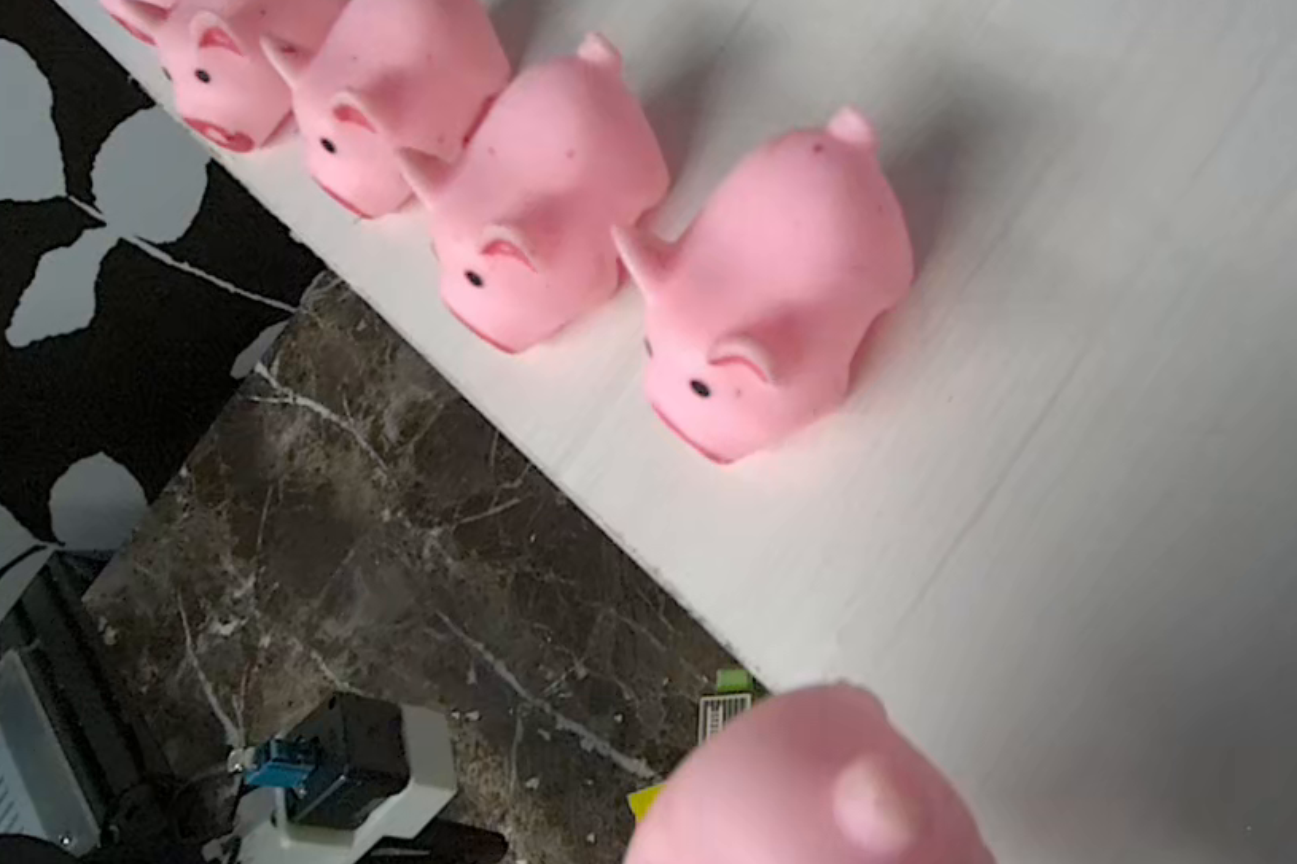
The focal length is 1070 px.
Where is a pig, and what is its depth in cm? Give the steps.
Location: (782, 276)
Opposite edges: (648, 361), (902, 220)
Apparent span = √((902 − 648)² + (361 − 220)²) = 291 px
Real span ≈ 4.0 cm
Distance from the camera = focal length × real span ÷ apparent span = 1070 × 4.0 ÷ 291 = 14.7 cm
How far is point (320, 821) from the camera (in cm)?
35.6
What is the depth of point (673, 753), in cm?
52.9
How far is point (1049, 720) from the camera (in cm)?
13.2
